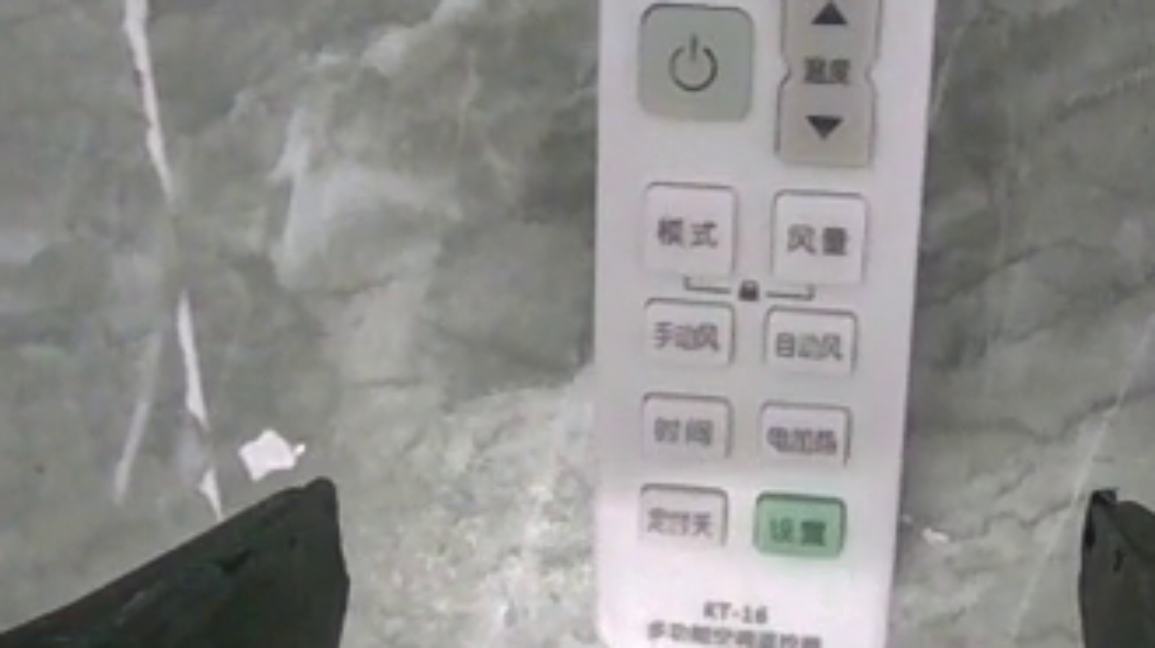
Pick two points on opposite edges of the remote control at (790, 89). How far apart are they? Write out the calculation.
True size ≈ 3.5 cm
Endpoints: (600, 85), (925, 93)
Apparent size = √((925 − 600)² + (93 − 85)²) = 325 px
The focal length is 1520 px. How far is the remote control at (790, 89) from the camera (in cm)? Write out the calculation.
Depth = focal length × true size / apparent size = 1520 × 3.5 / 325 = 16.4 cm
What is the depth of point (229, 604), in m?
0.118
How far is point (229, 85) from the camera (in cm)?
18.6
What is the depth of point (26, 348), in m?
0.199
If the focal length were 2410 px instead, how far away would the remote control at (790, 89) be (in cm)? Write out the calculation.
Depth = focal length × true size / apparent size = 2410 × 3.5 / 325 = 26.0 cm
